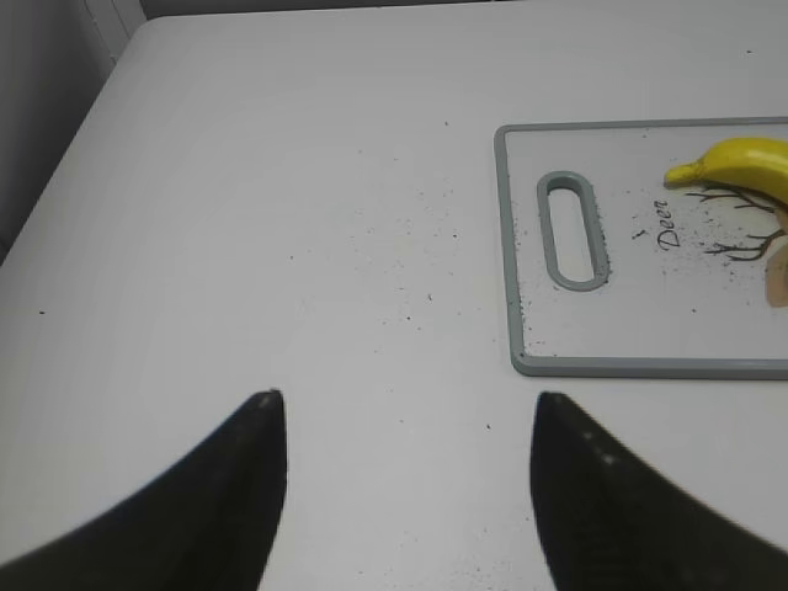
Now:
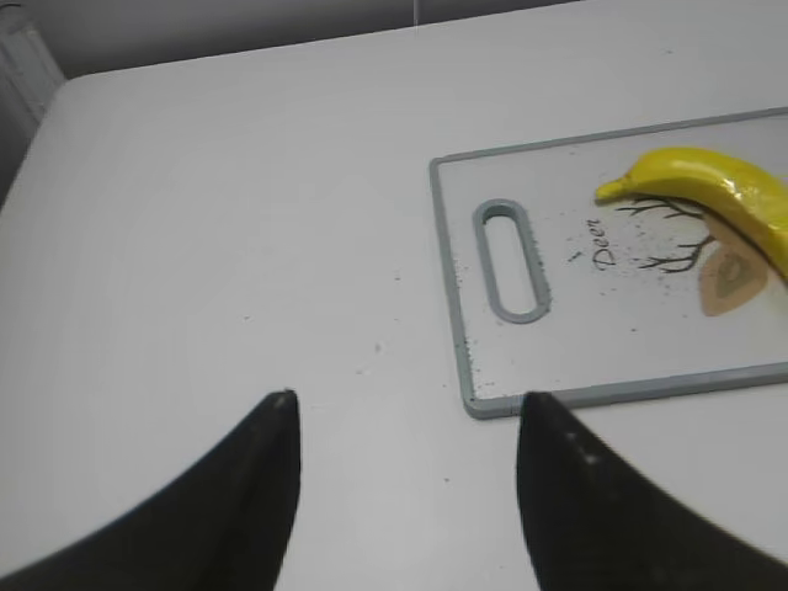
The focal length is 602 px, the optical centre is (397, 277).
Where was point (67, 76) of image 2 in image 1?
[147, 17]
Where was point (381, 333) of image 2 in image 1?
[433, 284]
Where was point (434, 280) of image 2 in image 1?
[491, 241]
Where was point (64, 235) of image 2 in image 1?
[133, 159]
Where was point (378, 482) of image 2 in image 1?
[418, 422]
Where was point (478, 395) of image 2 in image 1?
[528, 352]
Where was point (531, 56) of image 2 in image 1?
[610, 41]
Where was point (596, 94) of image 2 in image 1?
[674, 83]
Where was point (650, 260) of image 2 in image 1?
[717, 246]
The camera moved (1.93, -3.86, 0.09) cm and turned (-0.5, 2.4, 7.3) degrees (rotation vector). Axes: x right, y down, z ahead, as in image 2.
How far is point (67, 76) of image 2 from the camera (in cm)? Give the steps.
Same point in image 1: (147, 17)
Lens distortion: small
Without the rotation = (147, 17) rotated by (0.5, -2.4, -7.3) degrees = (84, 42)
Disparity in y = 42 - 76 = -34 px
Pixels from centre = 42 - 277 = -235 px
Depth = (focal length * move down - pixels from centre * move ahead) / disparity = (602 * (-3.86) - (-235) * 0.09) / (-34) = (-2323.72 - (-21.15)) / (-34) = -2302.57 / (-34) = 67.7 cm
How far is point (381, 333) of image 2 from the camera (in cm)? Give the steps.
Same point in image 1: (433, 284)
Lens distortion: small
Without the rotation = (433, 284) rotated by (0.5, -2.4, -7.3) degrees = (408, 276)
Disparity in y = 276 - 333 = -57 px
Pixels from centre = 276 - 277 = -1 px
Depth = (focal length * move down - pixels from centre * move ahead) / disparity = (602 * (-3.86) - (-1) * 0.09) / (-57) = (-2323.72 - (-0.09)) / (-57) = -2323.63 / (-57) = 40.8 cm
